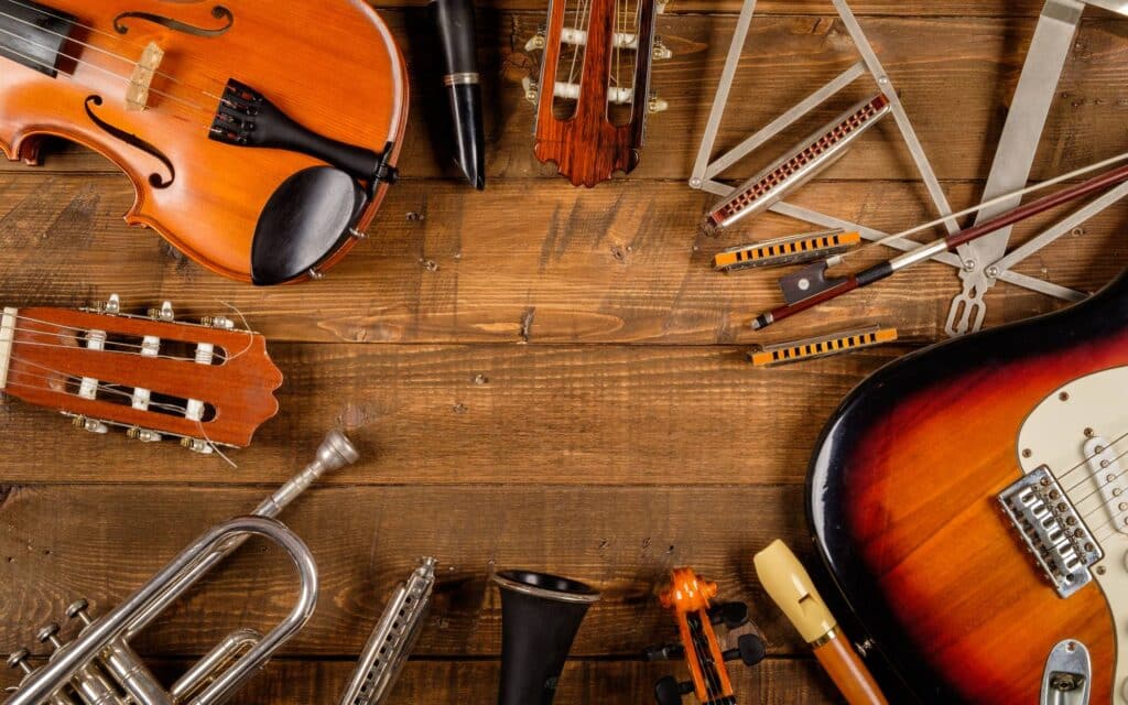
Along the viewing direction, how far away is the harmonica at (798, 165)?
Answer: 686 mm
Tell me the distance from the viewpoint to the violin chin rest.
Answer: 639 mm
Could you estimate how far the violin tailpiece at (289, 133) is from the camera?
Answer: 636 mm
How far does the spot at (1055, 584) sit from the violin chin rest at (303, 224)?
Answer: 517 mm
